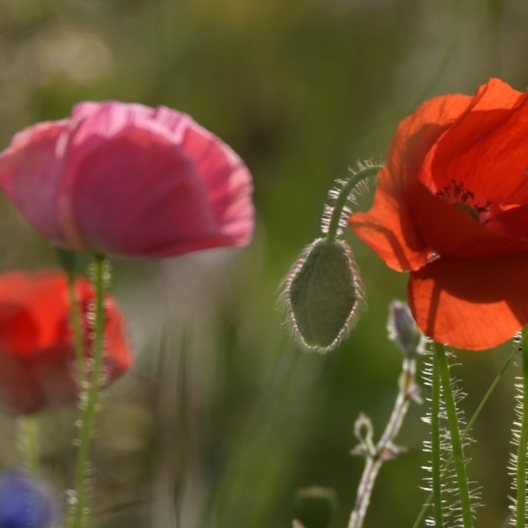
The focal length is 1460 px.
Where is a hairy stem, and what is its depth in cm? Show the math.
Pixel: (90, 400)
Edge pixels: (77, 526), (103, 258)
Span in the image = √((103 − 77)² + (526 − 258)²) = 269 px
Physical span ≈ 5.6 cm
Distance from the camera = focal length × physical span ÷ span in the image = 1460 × 5.6 ÷ 269 = 30.4 cm
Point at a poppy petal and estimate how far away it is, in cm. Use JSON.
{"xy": [501, 287], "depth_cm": 27.8}
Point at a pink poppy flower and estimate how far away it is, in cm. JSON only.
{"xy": [127, 182], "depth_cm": 32.7}
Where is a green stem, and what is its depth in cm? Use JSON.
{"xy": [523, 429], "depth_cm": 27.6}
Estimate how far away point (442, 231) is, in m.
0.28
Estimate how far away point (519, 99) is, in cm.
30.1
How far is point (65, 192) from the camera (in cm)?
32.3
